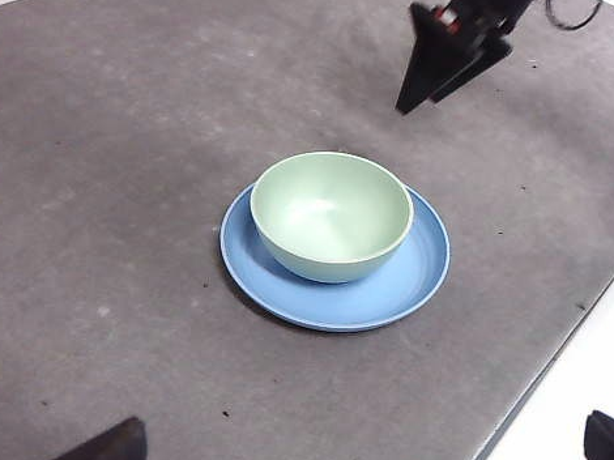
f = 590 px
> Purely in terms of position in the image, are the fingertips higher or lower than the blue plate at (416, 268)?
lower
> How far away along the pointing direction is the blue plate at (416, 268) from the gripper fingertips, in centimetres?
39.8 centimetres
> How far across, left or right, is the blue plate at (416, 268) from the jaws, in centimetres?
right 4.2 centimetres
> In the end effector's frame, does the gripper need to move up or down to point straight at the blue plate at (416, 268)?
down
